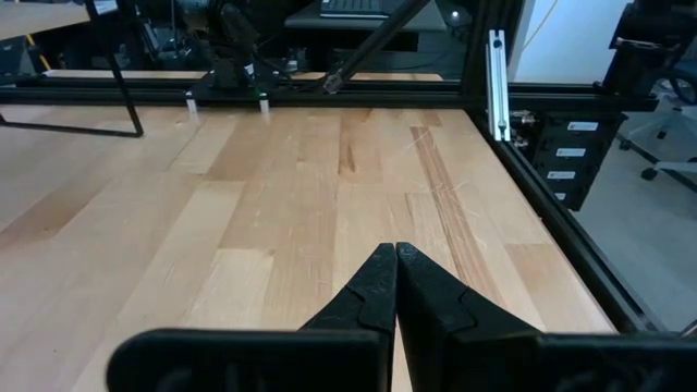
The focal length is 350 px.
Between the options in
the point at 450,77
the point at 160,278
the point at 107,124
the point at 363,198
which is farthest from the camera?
the point at 450,77

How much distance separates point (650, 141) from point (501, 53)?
8.082 feet

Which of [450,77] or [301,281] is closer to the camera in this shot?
[301,281]

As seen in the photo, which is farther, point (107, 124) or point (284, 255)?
point (107, 124)

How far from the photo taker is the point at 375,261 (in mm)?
90

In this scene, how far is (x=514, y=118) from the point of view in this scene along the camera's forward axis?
1.859 feet

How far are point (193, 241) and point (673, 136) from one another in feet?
9.89

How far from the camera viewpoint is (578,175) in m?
0.59

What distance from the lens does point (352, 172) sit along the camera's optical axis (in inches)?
15.24

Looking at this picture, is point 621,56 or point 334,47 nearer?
point 621,56

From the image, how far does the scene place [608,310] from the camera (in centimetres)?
24.8

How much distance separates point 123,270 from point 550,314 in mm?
313

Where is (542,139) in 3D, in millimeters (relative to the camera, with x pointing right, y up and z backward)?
(303, 95, -556)

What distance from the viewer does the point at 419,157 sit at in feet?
1.37

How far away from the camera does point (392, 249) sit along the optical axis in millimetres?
100

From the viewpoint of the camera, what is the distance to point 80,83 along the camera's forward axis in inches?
22.04

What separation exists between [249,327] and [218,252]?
81mm

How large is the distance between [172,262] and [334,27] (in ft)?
2.10

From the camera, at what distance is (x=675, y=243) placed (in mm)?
1532

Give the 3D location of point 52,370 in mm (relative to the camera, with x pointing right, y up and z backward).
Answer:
(-174, -100, -204)

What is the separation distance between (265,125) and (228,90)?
0.324 feet

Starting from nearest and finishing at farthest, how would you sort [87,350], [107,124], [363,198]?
[87,350] < [363,198] < [107,124]

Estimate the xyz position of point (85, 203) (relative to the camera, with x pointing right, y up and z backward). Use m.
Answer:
(-0.256, -0.003, -0.335)
